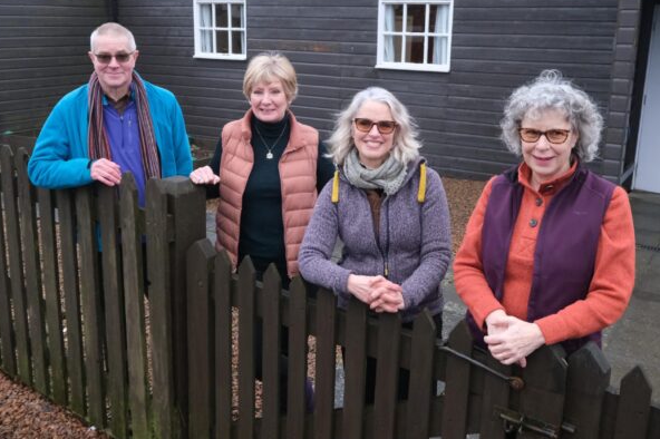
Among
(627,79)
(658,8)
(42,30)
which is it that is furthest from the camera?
(42,30)

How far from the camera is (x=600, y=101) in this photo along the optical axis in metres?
8.93

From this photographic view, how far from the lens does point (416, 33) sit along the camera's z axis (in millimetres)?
10029

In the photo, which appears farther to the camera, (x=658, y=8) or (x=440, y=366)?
(x=658, y=8)

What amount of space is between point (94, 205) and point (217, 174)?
2.03ft

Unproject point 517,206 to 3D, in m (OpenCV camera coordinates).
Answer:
(0.62, -0.04, 2.24)

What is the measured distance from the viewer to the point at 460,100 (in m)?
9.98

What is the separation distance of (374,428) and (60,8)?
12.2 meters

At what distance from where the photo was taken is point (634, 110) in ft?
30.8

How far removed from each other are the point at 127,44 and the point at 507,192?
5.86ft

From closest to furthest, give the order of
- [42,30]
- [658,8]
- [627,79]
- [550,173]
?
[550,173]
[627,79]
[658,8]
[42,30]

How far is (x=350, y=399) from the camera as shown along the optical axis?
245 cm

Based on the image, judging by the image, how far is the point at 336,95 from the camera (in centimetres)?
1096

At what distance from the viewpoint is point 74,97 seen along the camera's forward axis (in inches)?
119

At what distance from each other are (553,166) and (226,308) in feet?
4.47

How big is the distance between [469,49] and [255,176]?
7.63 m

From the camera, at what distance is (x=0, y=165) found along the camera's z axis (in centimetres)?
348

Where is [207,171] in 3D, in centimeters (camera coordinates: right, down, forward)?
(-52, -21, 283)

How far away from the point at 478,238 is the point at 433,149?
8213 mm

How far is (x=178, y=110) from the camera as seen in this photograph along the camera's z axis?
332 cm

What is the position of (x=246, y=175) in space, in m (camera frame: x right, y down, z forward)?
(-0.35, -0.19, 2.84)

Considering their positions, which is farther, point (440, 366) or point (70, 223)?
point (70, 223)

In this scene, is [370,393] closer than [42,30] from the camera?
Yes
